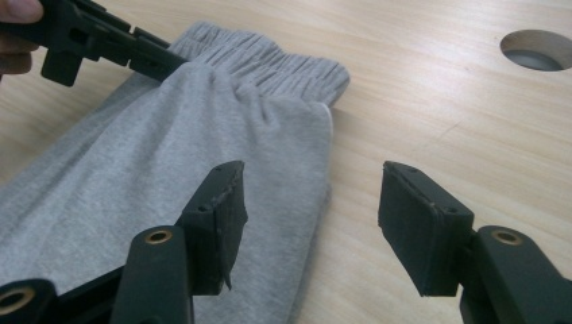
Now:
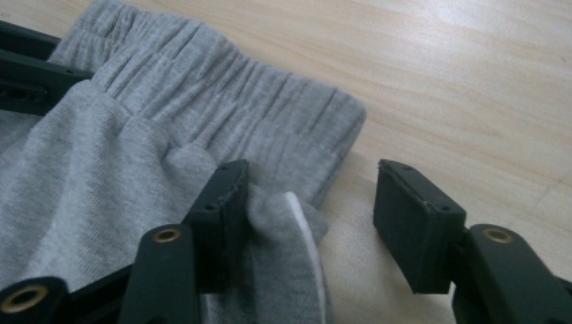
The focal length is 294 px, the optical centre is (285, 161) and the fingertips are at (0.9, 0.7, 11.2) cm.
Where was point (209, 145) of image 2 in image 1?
[258, 85]
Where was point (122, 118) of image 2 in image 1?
[215, 74]
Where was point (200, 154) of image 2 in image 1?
[252, 88]
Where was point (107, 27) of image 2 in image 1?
[202, 36]
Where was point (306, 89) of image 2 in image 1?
[322, 61]
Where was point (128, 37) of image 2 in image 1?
[214, 42]
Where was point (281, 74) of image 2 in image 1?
[305, 56]
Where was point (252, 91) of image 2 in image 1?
[287, 64]
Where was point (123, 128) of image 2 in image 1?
[215, 78]
